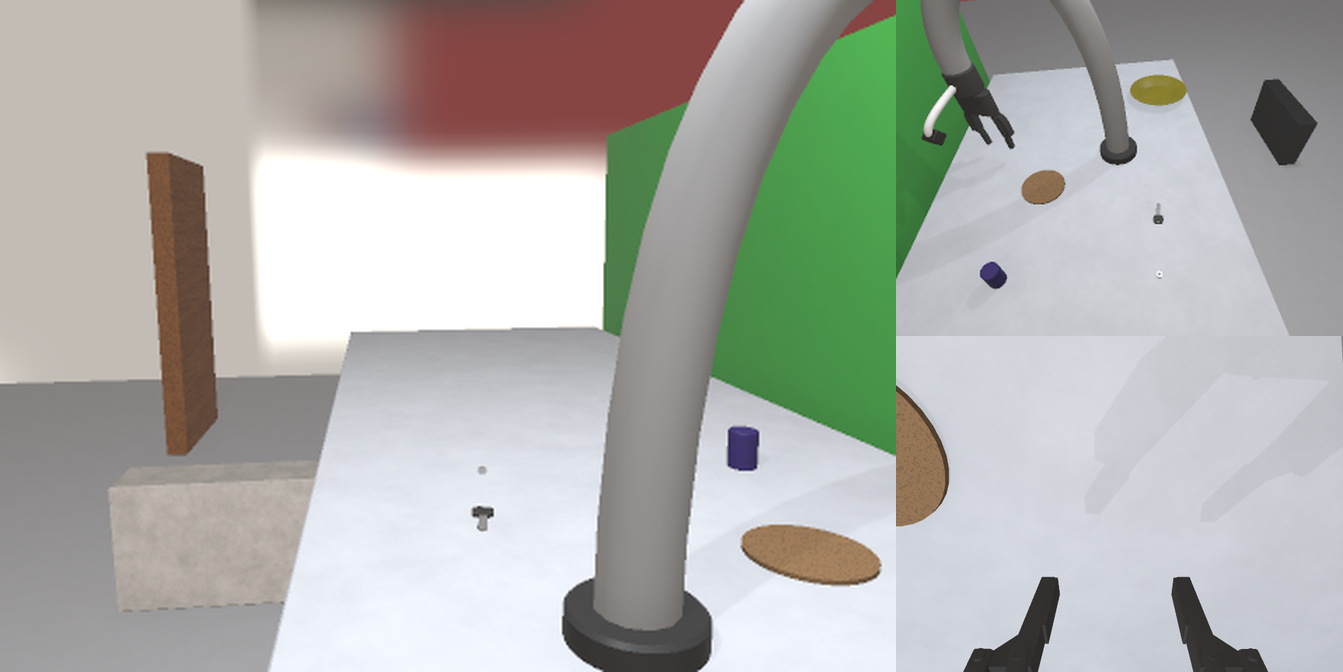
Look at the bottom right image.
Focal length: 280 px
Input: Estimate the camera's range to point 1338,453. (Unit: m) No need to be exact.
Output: 0.15 metres
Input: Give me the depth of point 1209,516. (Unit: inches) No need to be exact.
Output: 7 inches
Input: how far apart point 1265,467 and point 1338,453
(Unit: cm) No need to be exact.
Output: 4 centimetres
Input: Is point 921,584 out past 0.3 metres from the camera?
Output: no
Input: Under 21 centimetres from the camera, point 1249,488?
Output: yes
